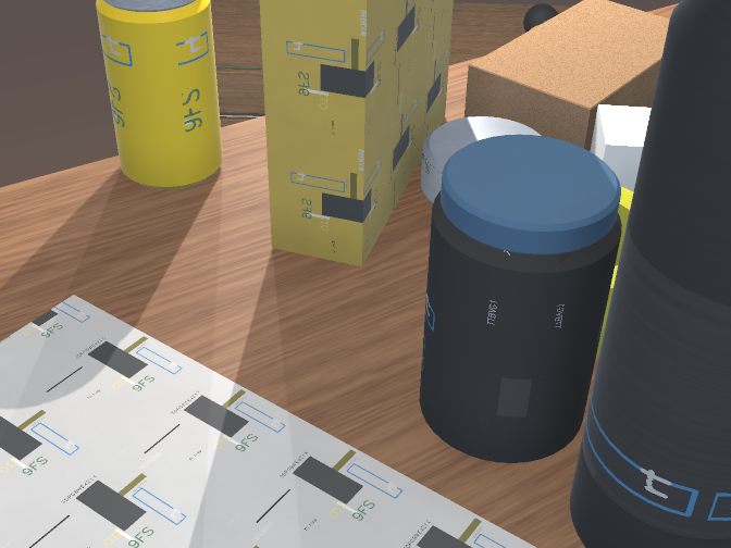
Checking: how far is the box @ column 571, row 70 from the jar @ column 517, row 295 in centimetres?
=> 35.6
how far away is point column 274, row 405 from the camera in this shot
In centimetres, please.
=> 51.0
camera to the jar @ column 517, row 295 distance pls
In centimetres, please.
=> 41.3
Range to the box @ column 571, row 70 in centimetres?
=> 72.1
